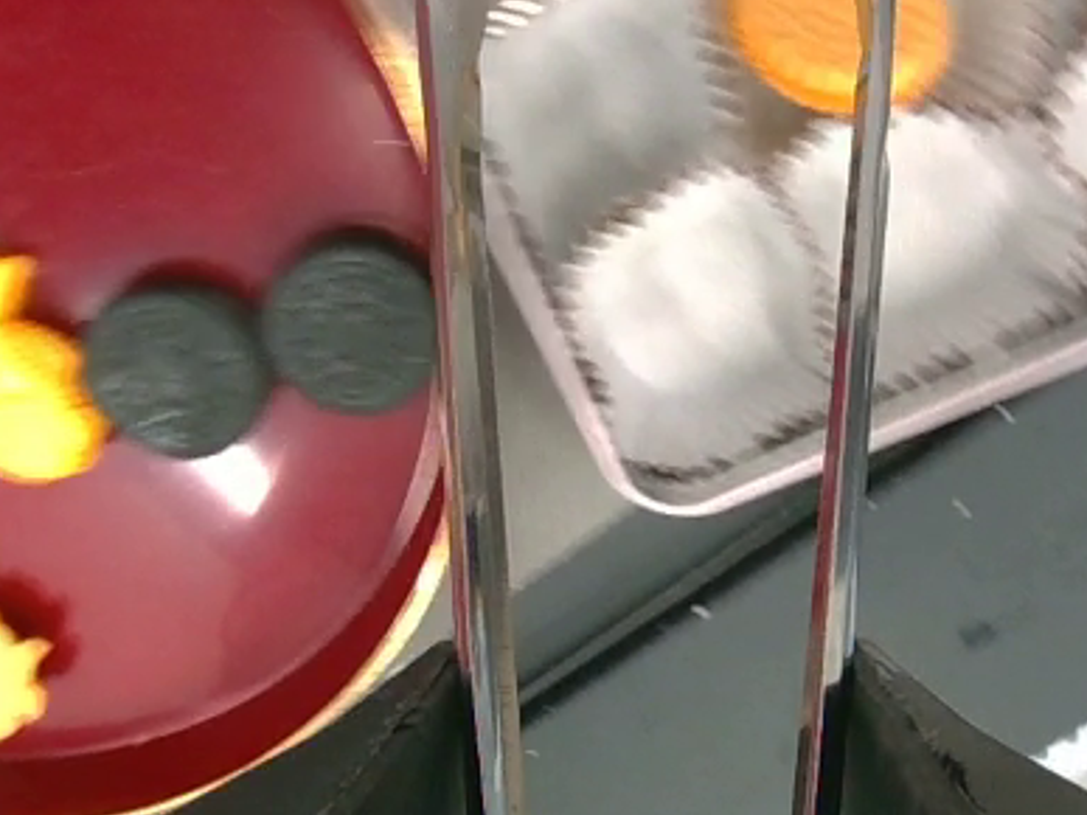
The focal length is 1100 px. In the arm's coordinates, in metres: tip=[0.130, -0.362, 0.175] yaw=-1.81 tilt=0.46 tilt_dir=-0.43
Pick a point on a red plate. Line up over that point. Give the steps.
Red plate: at (91, 46)
Spot straight below the gripper: (610, 395)
Offset right in the image ~ -0.117 m
Offset up in the image ~ 0.078 m
Image right, in the arm's axes = (cos(yaw), sin(yaw)) = (cos(-1.81), sin(-1.81)) = (-0.237, -0.972)
Image up, in the arm's axes = (-sin(yaw), cos(yaw)) = (0.972, -0.237)
Move = offset right * image right + offset up * image up = -0.117 * (-0.237, -0.972) + 0.078 * (0.972, -0.237) = (0.104, 0.095) m
Target = tip + move = (0.130, -0.362) + (0.104, 0.095) = (0.234, -0.267) m
Distance to move = sqrt(0.104**2 + 0.095**2) = 0.141 m
Lined up already (within 0.02 m)? 0.141 >= 0.02, so no
